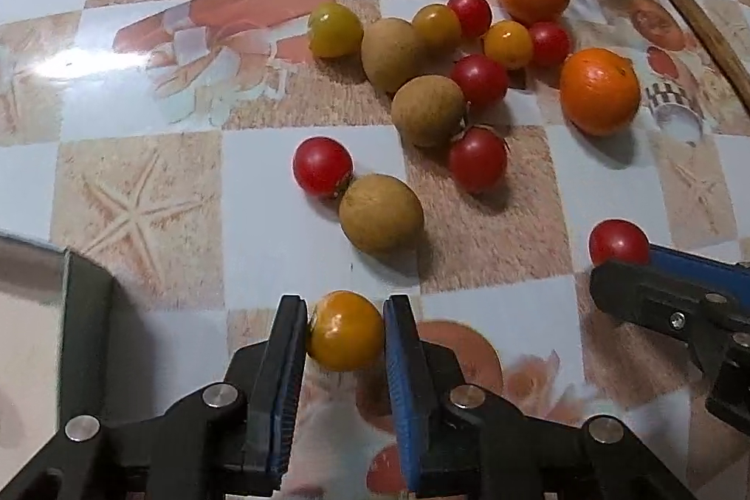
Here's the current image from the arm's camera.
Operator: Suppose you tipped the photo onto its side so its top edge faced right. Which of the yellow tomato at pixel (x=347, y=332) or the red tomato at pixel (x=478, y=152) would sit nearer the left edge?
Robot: The yellow tomato
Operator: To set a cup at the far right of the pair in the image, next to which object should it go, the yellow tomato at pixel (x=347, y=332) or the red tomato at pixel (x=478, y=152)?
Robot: The red tomato
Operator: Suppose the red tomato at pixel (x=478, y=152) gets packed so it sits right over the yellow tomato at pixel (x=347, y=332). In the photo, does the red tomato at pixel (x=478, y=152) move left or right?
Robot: Left
